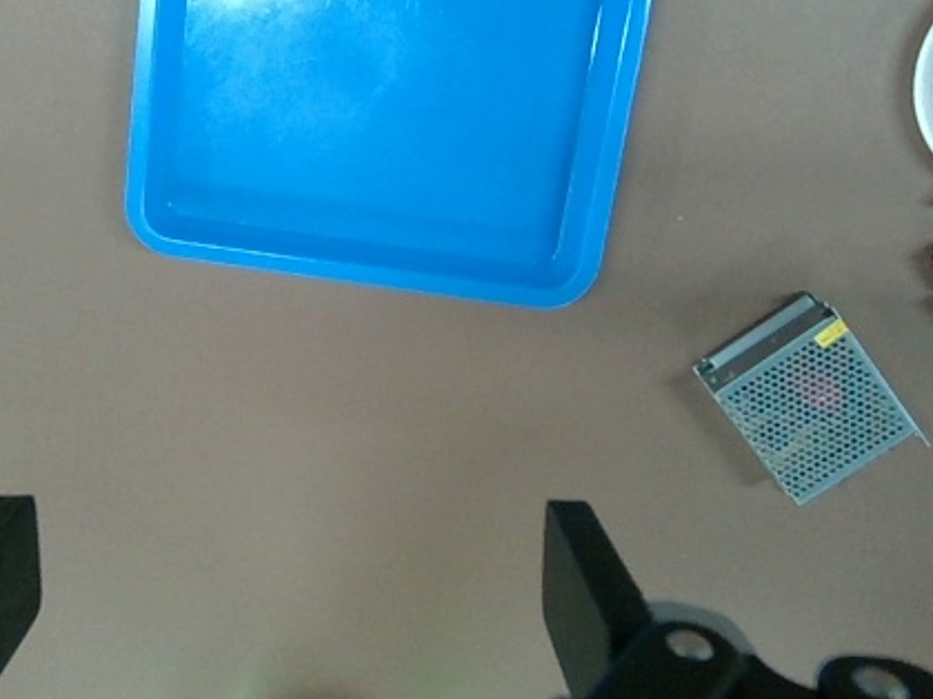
How far must the arm move sideways so the gripper is aligned with the blue tray at pixel (360, 276)?
(A) 2 cm left (B) 2 cm right
Answer:
B
How far must you still advance to be level with the blue tray at pixel (360, 276)?
(A) 26 cm (B) 44 cm
Answer:
B
